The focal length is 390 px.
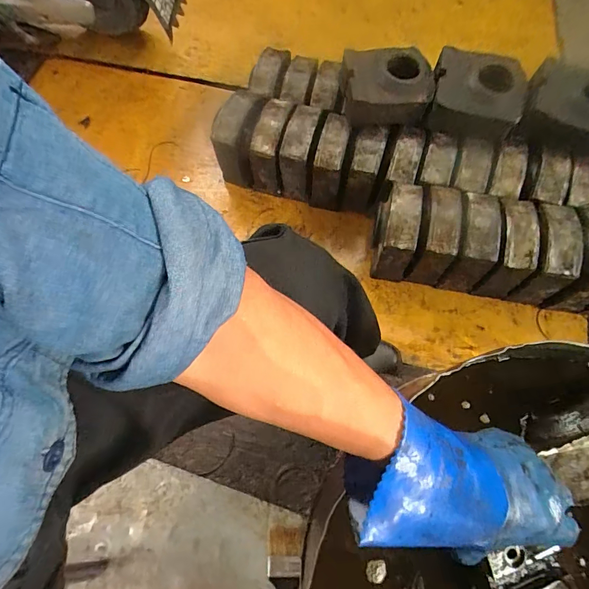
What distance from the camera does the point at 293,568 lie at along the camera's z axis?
66.3 cm

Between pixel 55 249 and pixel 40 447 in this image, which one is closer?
pixel 55 249

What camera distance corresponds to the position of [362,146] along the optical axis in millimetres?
836

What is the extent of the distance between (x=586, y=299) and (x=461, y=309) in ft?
0.799

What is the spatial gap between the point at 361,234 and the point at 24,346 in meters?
0.901

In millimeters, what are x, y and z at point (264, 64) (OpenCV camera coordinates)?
(-74, -569, 955)

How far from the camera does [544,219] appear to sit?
765 millimetres

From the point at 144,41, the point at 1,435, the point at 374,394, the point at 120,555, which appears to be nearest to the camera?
the point at 1,435

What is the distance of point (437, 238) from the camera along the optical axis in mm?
768

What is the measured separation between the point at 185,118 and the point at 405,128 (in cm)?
73.6

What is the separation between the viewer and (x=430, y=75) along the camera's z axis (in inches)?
32.64

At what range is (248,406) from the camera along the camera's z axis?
0.266 meters

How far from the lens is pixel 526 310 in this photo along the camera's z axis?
0.891 metres

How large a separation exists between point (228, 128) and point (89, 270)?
0.815 metres

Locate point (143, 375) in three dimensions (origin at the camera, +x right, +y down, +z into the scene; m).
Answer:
(-0.084, 0.045, 0.214)

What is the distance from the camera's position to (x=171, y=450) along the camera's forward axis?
77.2 cm

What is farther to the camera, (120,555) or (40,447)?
(120,555)

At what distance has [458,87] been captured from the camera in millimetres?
864

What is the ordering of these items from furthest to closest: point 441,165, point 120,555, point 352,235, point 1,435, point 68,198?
point 352,235, point 441,165, point 120,555, point 1,435, point 68,198

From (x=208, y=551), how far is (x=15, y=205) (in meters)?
0.742

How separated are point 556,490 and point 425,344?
1.750 ft

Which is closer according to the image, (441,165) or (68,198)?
(68,198)

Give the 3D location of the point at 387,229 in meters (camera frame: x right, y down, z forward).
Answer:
(0.186, -0.130, 0.770)
